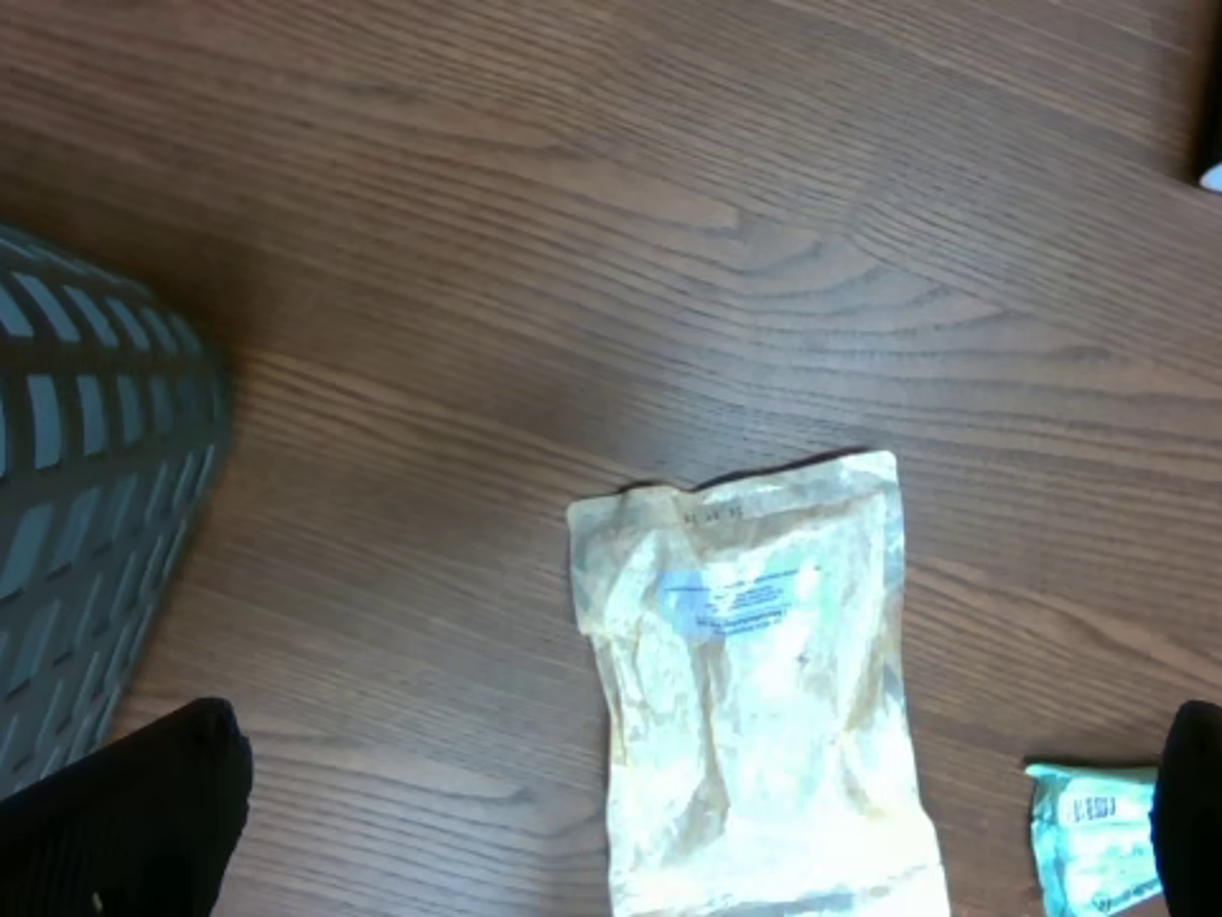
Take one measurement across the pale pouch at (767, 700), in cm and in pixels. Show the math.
Actual span ≈ 13.6 cm
Endpoints: (611, 719), (902, 684)
Span in pixels = √((902 − 611)² + (719 − 684)²) = 293 px
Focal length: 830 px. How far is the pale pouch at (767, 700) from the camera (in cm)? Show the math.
Distance = focal length × actual span ÷ span in pixels = 830 × 13.6 ÷ 293 = 38.5 cm
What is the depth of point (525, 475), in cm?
37.2
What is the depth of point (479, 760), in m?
0.388
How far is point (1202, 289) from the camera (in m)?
0.387
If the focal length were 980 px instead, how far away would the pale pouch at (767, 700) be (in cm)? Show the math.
Distance = focal length × actual span ÷ span in pixels = 980 × 13.6 ÷ 293 = 45.5 cm
